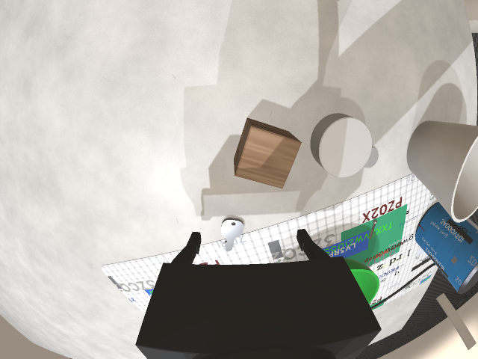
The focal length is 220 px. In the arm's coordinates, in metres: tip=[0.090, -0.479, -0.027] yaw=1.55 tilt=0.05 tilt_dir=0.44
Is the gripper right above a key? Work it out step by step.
Key: at (231, 231)
Where the gripper would land: (247, 221)
Gap right in the picture ~ -0.015 m
Gap up in the picture ~ -0.007 m
Picture right, in the arm's axes = (cos(yaw), sin(yaw)) = (cos(1.55), sin(1.55)) = (0.021, 1.000)
Picture up, in the arm's axes = (-sin(yaw), cos(yaw)) = (-1.000, 0.021)
Move = gap right * picture right + gap up * picture up = -0.015 * (0.021, 1.000) + (-0.007) * (-1.000, 0.021) = (0.007, -0.015) m
Goal = tip + move = (0.090, -0.479) + (0.007, -0.015) = (0.097, -0.494) m
Distance to move = sqrt(0.007**2 + (-0.015)**2) = 0.017 m
Lined up (within 0.02 m)? 0.017 < 0.02, so yes
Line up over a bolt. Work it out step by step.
Bolt: at (373, 229)
Where the gripper would land: (247, 221)
Gap right in the picture ~ 0.140 m
Gap up in the picture ~ -0.021 m
Picture right, in the arm's axes = (cos(yaw), sin(yaw)) = (cos(1.55), sin(1.55)) = (0.021, 1.000)
Picture up, in the arm's axes = (-sin(yaw), cos(yaw)) = (-1.000, 0.021)
Move = gap right * picture right + gap up * picture up = 0.140 * (0.021, 1.000) + (-0.021) * (-1.000, 0.021) = (0.024, 0.140) m
Goal = tip + move = (0.090, -0.479) + (0.024, 0.140) = (0.114, -0.339) m
Distance to move = sqrt(0.024**2 + 0.140**2) = 0.142 m
Already lined up (within 0.02 m)? 0.142 >= 0.02, so no
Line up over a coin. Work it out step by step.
Coin: at (372, 158)
Where the gripper would land: (247, 221)
Gap right in the picture ~ 0.115 m
Gap up in the picture ~ 0.060 m
Picture right, in the arm's axes = (cos(yaw), sin(yaw)) = (cos(1.55), sin(1.55)) = (0.021, 1.000)
Picture up, in the arm's axes = (-sin(yaw), cos(yaw)) = (-1.000, 0.021)
Move = gap right * picture right + gap up * picture up = 0.115 * (0.021, 1.000) + 0.060 * (-1.000, 0.021) = (-0.058, 0.116) m
Goal = tip + move = (0.090, -0.479) + (-0.058, 0.116) = (0.032, -0.363) m
Distance to move = sqrt((-0.058)**2 + 0.116**2) = 0.130 m
Already lined up (within 0.02 m)? 0.130 >= 0.02, so no
